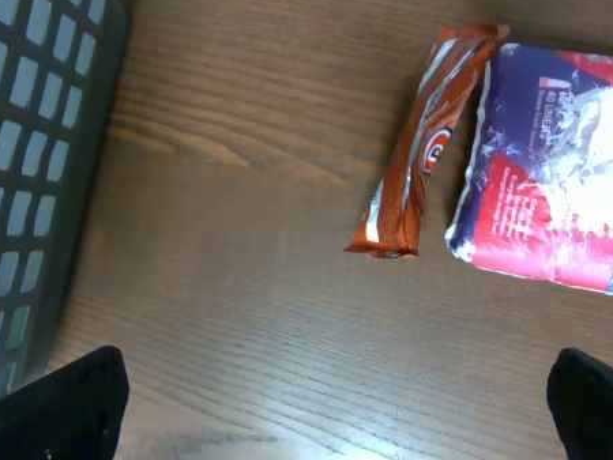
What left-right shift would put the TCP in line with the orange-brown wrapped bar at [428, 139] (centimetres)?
Best guess: 6.1 cm to the right.
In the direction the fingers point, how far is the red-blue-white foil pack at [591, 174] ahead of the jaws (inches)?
Roughly 6.1 in ahead of the tips.
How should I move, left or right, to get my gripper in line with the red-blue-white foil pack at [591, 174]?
It's right for the red-blue-white foil pack at [591, 174].
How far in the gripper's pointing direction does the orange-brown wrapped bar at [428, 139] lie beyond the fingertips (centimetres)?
21.2 cm or so.
